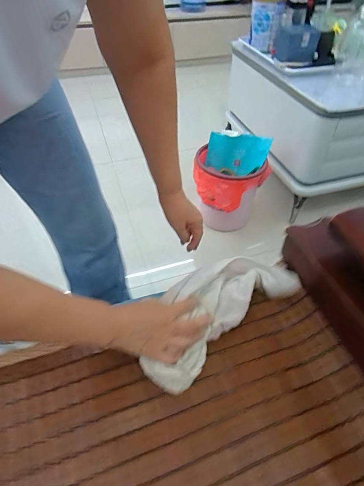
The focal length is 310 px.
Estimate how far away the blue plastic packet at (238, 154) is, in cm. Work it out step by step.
Edge pixels: (206, 152), (268, 152)
Physical size ~ 24.6 cm
Apparent size = 268 - 206 = 62 px
Depth = focal length * physical size / apparent size = 310 * 24.6 / 62 = 123.0 cm
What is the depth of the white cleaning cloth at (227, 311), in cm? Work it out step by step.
Edge pixels: (150, 379), (279, 265)
Physical size ~ 29.3 cm
Apparent size = sqrt((279 - 150)**2 + (379 - 265)**2) = 172 px
Depth = focal length * physical size / apparent size = 310 * 29.3 / 172 = 52.8 cm
